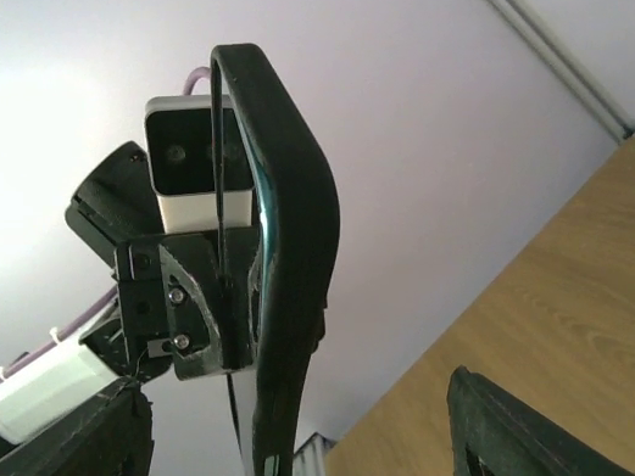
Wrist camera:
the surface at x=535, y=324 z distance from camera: 61.8 cm
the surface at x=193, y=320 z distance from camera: 21.2 cm
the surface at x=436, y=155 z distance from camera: 76.7 cm
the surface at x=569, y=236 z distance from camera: 68.6 cm
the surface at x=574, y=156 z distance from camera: 78.6 cm
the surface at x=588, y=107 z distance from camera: 76.8 cm
